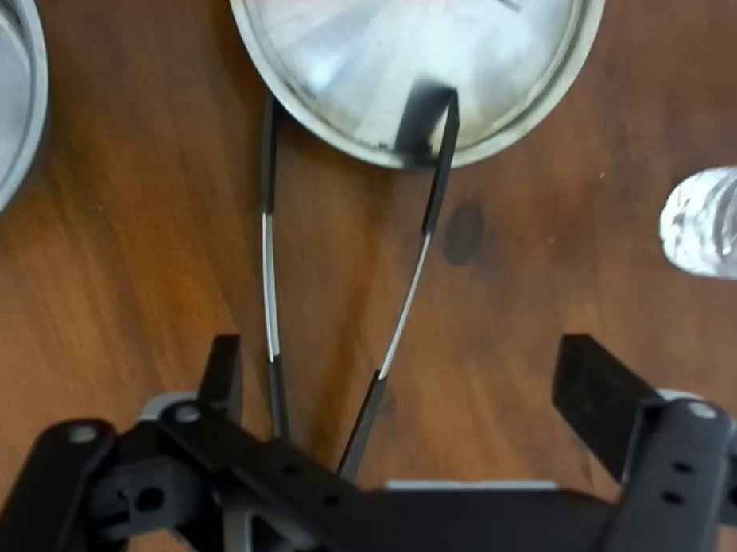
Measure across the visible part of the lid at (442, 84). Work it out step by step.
Physical span ≈ 15.7 cm
Endpoints: (265, 84), (571, 84)
Apparent span = 571 − 265 = 306 px
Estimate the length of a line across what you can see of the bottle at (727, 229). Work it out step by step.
Physical span ≈ 6.2 cm
Endpoints: (727, 167), (727, 279)
Apparent span = 279 − 167 = 112 px
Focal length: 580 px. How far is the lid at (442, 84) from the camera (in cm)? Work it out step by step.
Depth = focal length × physical span ÷ apparent span = 580 × 15.7 ÷ 306 = 29.8 cm
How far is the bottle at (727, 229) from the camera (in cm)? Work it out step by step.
Depth = focal length × physical span ÷ apparent span = 580 × 6.2 ÷ 112 = 32.1 cm
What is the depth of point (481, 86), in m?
0.290
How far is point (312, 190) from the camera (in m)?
0.309
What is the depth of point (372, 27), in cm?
27.3
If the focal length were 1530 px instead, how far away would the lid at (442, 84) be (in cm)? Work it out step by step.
Depth = focal length × physical span ÷ apparent span = 1530 × 15.7 ÷ 306 = 78.5 cm
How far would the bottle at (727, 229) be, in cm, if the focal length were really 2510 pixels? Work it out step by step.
Depth = focal length × physical span ÷ apparent span = 2510 × 6.2 ÷ 112 = 138.9 cm
